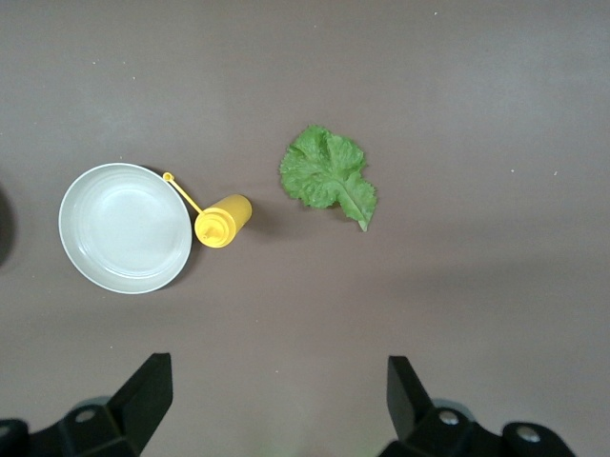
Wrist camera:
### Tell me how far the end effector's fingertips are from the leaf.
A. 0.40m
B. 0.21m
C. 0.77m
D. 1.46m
A

